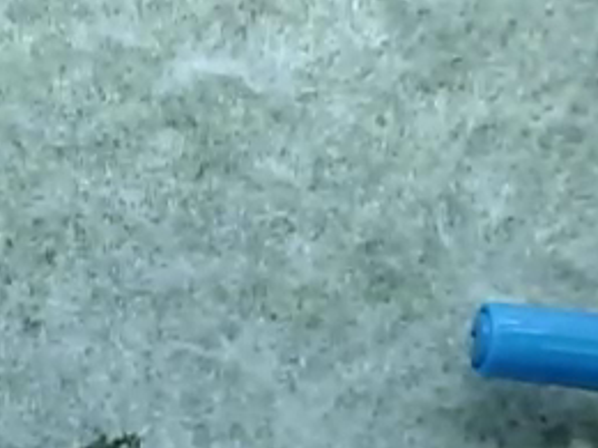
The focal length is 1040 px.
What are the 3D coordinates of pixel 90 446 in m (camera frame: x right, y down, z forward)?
(-0.027, 0.029, 0.131)

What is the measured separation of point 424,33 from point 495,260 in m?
0.03

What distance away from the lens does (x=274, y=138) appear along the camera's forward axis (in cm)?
14.6

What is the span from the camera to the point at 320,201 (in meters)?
0.14

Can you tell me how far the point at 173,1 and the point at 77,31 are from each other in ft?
0.05

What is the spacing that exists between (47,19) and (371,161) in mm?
49

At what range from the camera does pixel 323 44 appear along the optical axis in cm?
15.1

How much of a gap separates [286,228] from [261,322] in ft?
0.04

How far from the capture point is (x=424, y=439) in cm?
13.8

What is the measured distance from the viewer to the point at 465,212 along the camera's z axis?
0.15 meters

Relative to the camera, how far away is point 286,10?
0.15 meters

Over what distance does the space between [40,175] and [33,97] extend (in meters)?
0.01

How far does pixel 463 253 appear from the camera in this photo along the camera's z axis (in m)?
0.15

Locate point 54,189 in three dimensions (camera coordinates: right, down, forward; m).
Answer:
(-0.033, -0.005, 0.140)

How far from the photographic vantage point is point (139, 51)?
0.15 meters

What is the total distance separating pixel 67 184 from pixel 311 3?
4.3cm

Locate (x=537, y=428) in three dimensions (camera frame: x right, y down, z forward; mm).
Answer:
(31, 27, 140)

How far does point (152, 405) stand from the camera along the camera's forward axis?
13.4 cm
